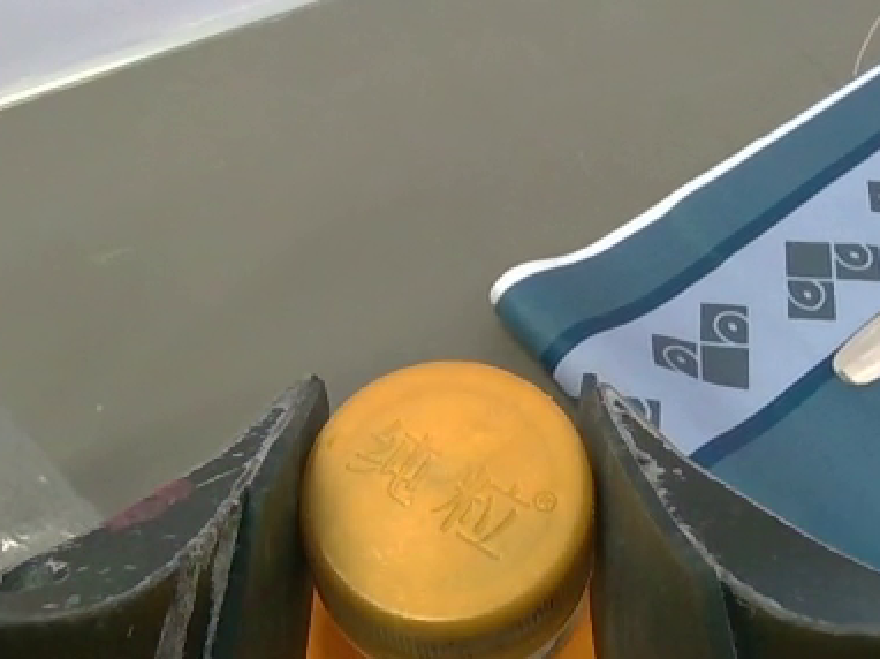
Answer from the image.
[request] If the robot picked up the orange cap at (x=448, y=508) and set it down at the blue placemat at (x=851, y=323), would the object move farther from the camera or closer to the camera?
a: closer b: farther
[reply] b
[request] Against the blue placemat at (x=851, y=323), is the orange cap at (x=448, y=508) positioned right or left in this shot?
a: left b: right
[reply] a
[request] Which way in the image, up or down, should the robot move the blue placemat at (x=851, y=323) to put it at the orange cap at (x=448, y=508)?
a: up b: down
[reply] b
